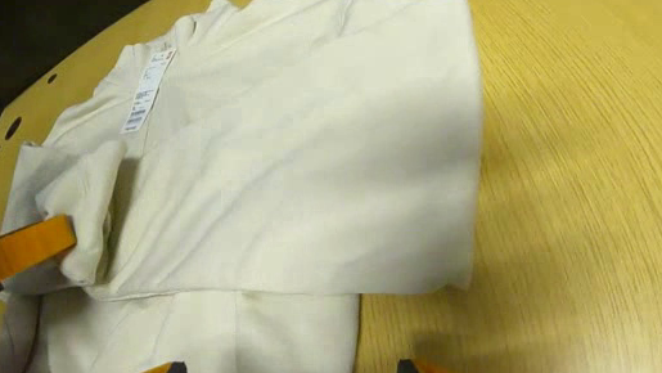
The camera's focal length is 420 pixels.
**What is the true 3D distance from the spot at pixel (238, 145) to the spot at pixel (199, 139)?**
approx 4.8 cm

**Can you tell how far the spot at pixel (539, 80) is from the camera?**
Roughly 22.4 cm.

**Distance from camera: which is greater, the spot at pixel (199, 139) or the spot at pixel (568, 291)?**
It would be the spot at pixel (199, 139).

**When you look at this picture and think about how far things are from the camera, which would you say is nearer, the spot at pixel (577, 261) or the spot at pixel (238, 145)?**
The nearer one is the spot at pixel (577, 261).

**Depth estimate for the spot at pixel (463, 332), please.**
17.5 cm or so.

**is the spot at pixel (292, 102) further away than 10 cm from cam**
yes

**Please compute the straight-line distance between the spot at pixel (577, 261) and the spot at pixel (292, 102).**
It comes to 20.6 cm.

